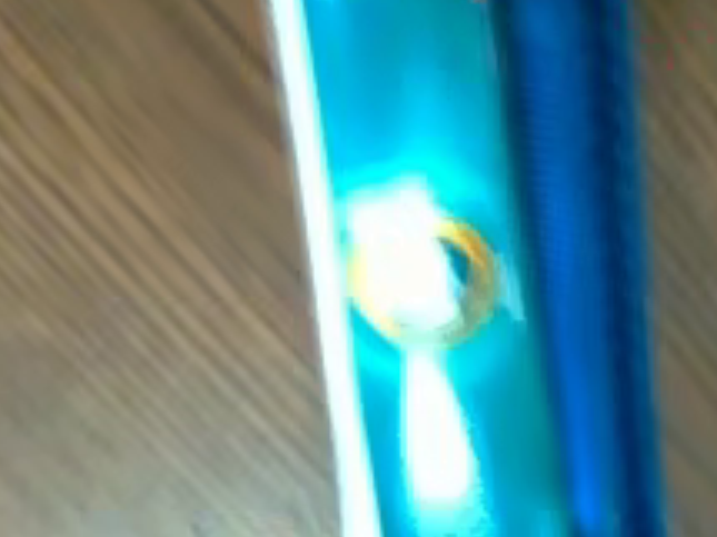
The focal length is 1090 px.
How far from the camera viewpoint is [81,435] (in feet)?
0.473

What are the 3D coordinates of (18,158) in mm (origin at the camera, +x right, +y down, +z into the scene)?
(-42, -13, 130)

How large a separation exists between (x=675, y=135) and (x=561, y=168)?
0.019 metres

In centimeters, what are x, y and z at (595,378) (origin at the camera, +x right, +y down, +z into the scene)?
(3.0, 1.4, 14.1)

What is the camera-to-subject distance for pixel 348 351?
5.03 inches

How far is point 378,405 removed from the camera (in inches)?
5.07

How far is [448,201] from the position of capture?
4.77 inches

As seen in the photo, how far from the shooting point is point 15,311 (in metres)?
0.137

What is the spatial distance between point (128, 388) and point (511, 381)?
0.165ft

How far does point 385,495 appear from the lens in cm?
13.2

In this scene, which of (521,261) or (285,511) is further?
(285,511)

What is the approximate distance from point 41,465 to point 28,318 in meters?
0.022

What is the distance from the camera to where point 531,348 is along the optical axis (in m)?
0.132

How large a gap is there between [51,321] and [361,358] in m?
0.041

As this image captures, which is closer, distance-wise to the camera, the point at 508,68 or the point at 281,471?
the point at 508,68

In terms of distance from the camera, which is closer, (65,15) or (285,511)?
(65,15)

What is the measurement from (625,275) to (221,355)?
5.3 centimetres

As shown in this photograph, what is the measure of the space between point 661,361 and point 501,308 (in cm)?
3.6

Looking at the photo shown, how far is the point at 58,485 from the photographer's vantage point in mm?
146

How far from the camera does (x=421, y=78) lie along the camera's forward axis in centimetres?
11.7

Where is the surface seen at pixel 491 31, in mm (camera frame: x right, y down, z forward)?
(15, -26, 121)
